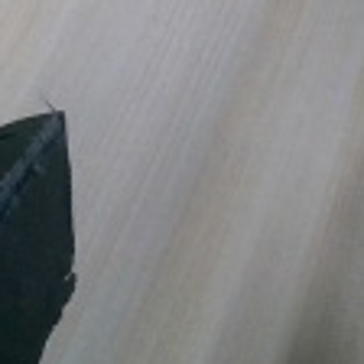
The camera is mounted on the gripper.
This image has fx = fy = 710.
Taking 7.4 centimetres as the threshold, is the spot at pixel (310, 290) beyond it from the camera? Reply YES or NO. YES
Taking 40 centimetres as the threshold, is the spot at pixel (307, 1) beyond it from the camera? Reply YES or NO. NO
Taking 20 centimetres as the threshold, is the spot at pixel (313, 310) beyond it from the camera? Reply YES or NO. NO
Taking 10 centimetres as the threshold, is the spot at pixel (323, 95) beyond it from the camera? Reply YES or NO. YES
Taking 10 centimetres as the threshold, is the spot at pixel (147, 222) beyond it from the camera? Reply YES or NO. YES
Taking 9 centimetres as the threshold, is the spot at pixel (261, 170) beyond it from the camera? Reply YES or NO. YES
